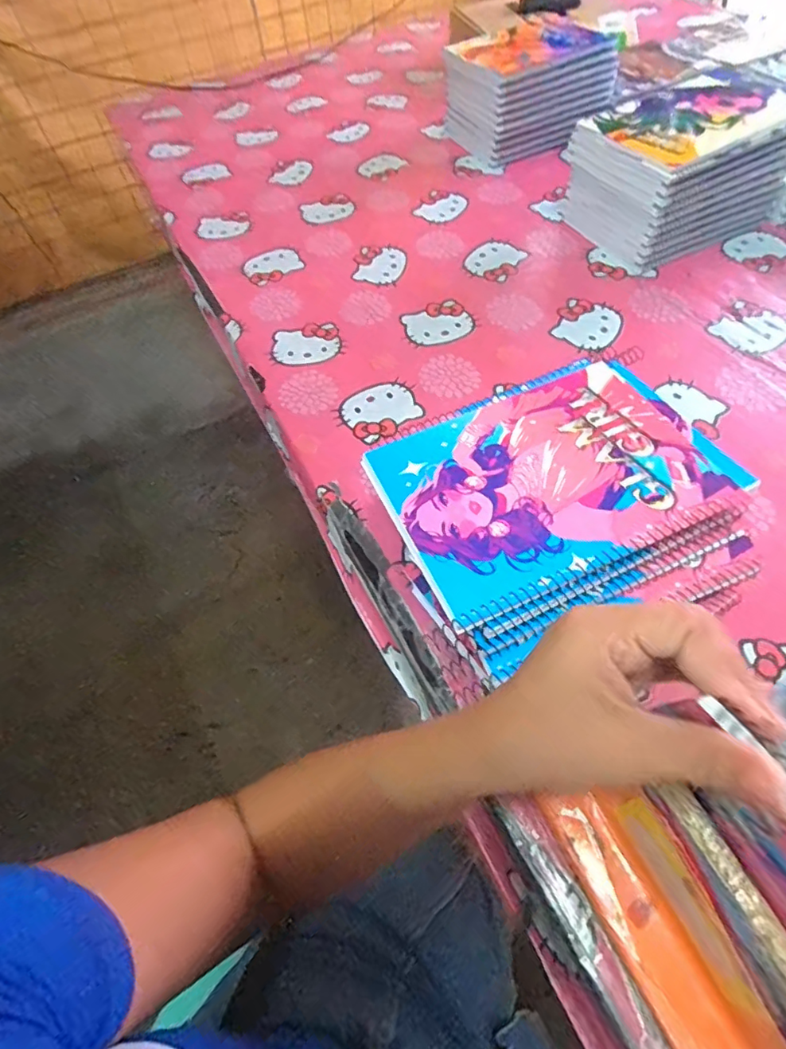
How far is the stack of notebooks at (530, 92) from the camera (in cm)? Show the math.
Opposite edges: (445, 81), (616, 81)
True span ≈ 26.4 cm
Apparent span = 616 − 445 = 171 px
Focal length ≈ 540 px
Distance from the camera = focal length × true span ÷ apparent span = 540 × 26.4 ÷ 171 = 83.4 cm
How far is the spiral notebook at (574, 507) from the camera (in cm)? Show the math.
Opposite edges: (443, 611), (750, 473)
True span ≈ 22.9 cm
Apparent span = √((750 − 443)² + (611 − 473)²) = 337 px
Distance from the camera = focal length × true span ÷ apparent span = 540 × 22.9 ÷ 337 = 36.7 cm
